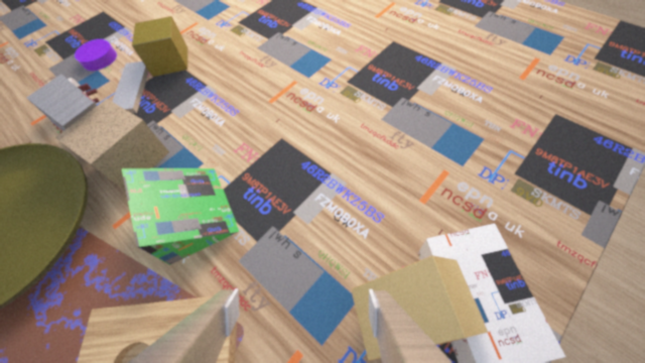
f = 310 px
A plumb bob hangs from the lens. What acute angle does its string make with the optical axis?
31°.

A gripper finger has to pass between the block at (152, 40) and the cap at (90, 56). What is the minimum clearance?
6.5 centimeters.

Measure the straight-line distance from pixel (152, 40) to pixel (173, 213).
27.6 centimeters.

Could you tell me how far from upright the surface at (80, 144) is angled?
90°.

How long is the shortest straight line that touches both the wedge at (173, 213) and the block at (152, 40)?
20.3 centimeters.

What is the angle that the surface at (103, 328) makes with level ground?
0°.

